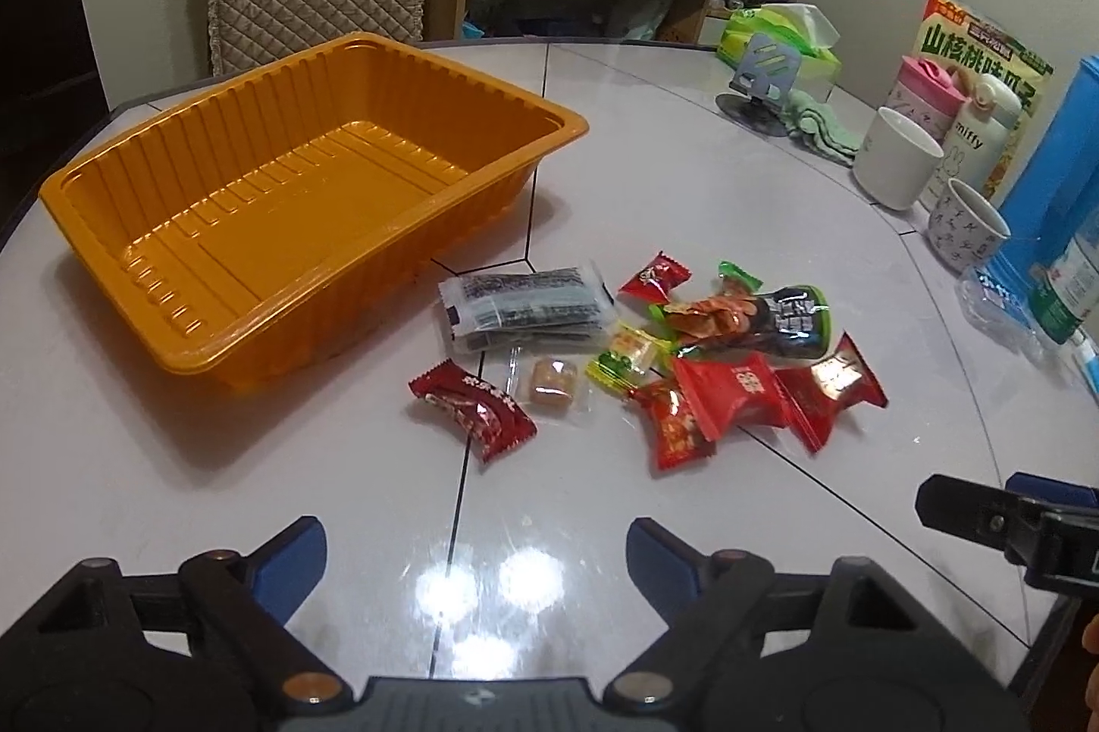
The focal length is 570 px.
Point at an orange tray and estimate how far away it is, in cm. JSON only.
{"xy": [255, 217], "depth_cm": 33.3}
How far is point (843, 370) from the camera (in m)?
0.26
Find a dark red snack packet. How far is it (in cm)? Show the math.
Pixel: (490, 416)
Opposite edges: (434, 368), (515, 447)
Apparent size = √((515 - 434)² + (447 - 368)²) = 113 px
Real size ≈ 5.3 cm
Depth = focal length · real size / apparent size = 570 · 5.3 / 113 = 26.7 cm
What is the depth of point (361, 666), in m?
0.20
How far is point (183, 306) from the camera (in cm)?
28.5
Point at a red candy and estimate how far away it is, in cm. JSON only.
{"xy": [726, 395], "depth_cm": 25.4}
